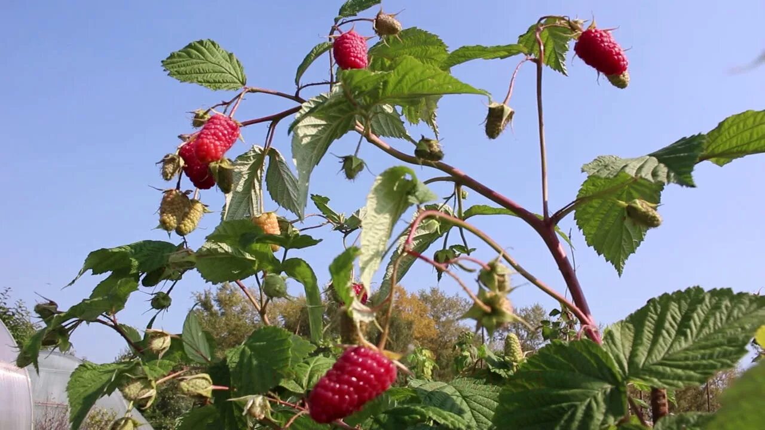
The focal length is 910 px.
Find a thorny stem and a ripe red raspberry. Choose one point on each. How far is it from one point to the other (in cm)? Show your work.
Thorny stem: pixel (516, 209), depth ≈ 32.6 cm
Ripe red raspberry: pixel (350, 384), depth ≈ 24.7 cm
Difference in the image plane ≈ 7.4 cm
Depth difference = 32.6 - 24.7 = 7.9 cm
Total distance = sqrt(difference in the image plane^2 + depth difference^2) = sqrt(7.4^2 + 7.9^2) = 10.8 cm
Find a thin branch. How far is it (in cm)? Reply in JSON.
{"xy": [541, 120], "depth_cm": 33.8}
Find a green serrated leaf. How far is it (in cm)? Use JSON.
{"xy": [318, 135], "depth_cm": 32.7}
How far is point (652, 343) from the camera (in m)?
0.281
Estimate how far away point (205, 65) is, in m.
0.384
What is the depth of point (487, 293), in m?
0.254
